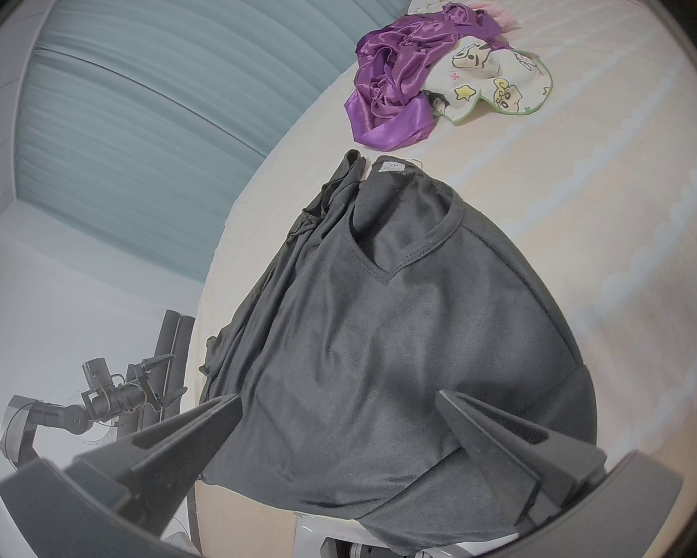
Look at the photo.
point [287, 366] range from camera: 21.6 centimetres
viewer distance to point [429, 252]: 16.1 centimetres
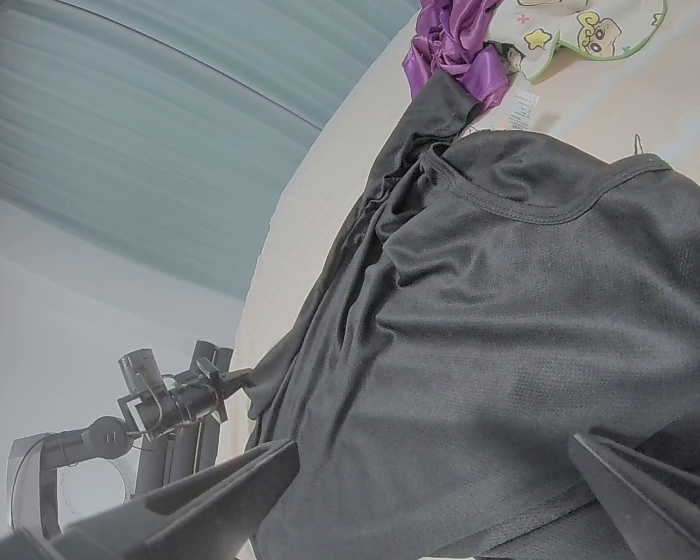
point [310, 269] range from camera: 49.3 centimetres
viewer distance to point [400, 161]: 25.7 centimetres
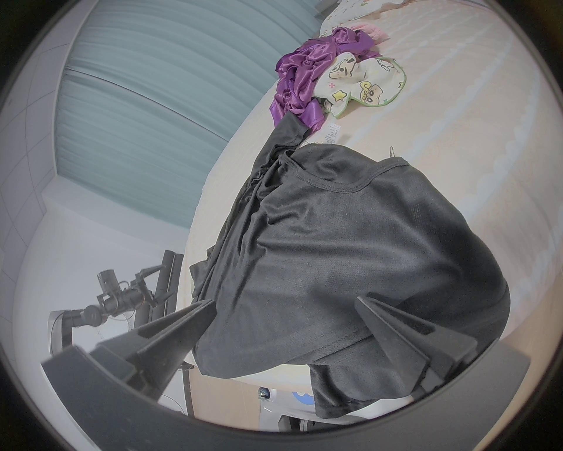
point [334, 181] range from camera: 17.0 centimetres
viewer distance to point [157, 122]: 108.2 centimetres
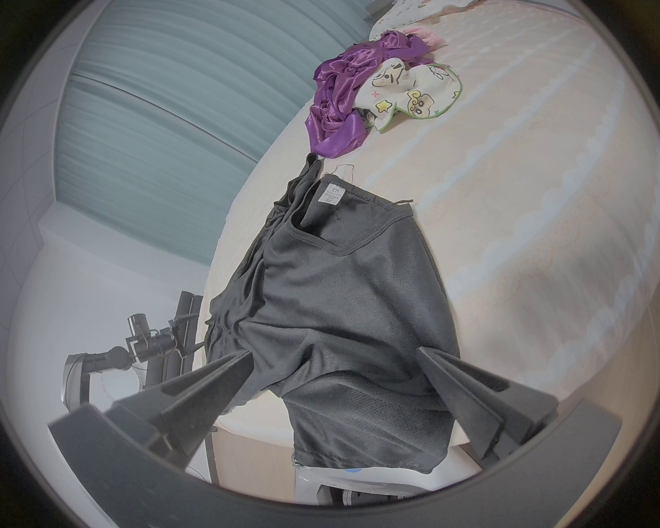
point [403, 328] range from camera: 11.0 centimetres
viewer distance to point [379, 326]: 12.2 centimetres
